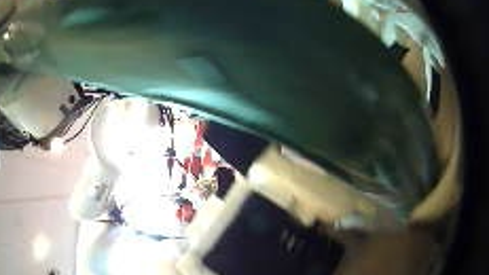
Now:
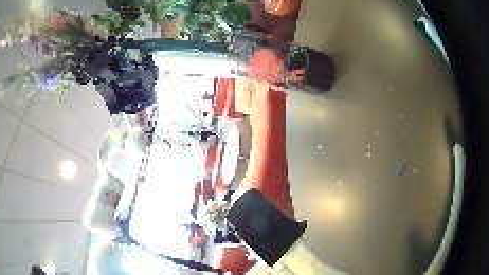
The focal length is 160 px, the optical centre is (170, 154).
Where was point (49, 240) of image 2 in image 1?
[40, 220]
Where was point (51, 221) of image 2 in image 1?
[41, 201]
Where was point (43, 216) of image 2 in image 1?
[33, 197]
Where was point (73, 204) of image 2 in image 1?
[62, 182]
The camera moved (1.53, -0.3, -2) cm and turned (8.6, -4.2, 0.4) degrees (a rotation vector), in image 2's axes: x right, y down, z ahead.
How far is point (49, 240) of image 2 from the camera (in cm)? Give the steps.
In image 1: (40, 220)
Lens distortion: too large to triangulate
Estimated depth ≈ 166.5 cm
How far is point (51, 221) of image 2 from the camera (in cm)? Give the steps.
In image 1: (41, 201)
Lens distortion: too large to triangulate
Estimated depth ≈ 174.5 cm
